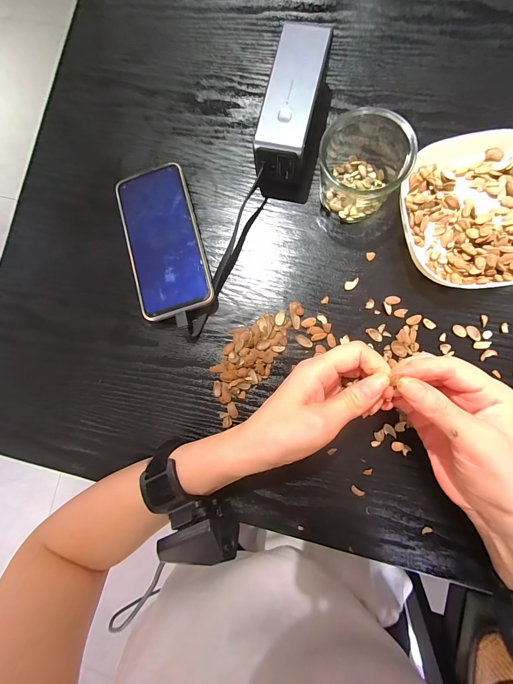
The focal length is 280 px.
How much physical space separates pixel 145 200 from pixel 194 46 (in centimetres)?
19.5

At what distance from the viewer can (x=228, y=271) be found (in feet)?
0.991

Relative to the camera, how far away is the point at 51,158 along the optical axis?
0.324 meters

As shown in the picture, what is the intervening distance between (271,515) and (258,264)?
0.833 feet

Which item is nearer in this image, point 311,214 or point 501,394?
point 501,394

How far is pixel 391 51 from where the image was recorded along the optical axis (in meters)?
0.310

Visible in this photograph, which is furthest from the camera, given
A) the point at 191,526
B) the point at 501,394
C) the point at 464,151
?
the point at 464,151

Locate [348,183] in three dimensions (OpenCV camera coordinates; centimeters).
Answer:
(9.5, -16.3, 29.2)

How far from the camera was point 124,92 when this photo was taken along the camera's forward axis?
32.1 centimetres

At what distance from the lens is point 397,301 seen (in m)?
0.282

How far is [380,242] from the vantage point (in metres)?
0.292

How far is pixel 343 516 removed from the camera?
272 mm

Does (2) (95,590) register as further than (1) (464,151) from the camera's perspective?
No

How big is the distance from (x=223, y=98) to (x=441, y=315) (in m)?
0.335

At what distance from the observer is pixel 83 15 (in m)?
0.341

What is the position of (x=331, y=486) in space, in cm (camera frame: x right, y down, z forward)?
(7.3, 14.0, 27.5)

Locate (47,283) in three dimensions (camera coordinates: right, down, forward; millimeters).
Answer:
(-241, -67, 326)

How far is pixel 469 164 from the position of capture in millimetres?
283

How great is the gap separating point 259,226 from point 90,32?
0.316 meters

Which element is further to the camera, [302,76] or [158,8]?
[158,8]

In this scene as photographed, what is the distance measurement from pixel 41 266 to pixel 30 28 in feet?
6.147

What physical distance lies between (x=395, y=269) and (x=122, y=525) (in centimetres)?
34.3

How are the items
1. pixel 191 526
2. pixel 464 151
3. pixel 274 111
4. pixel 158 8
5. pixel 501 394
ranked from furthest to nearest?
pixel 158 8 → pixel 464 151 → pixel 274 111 → pixel 191 526 → pixel 501 394
